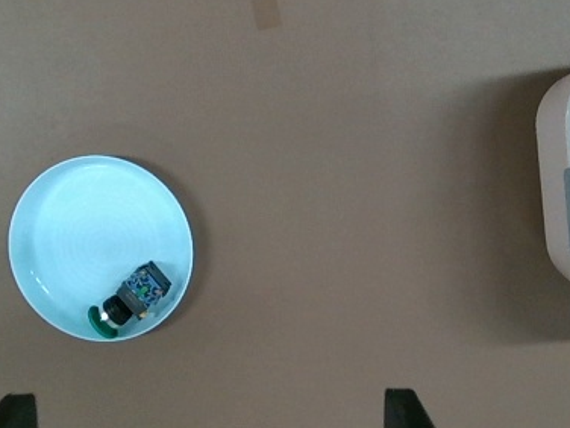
**Am I, at my fingertips, closer than 100cm to the white plate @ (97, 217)?**
Yes

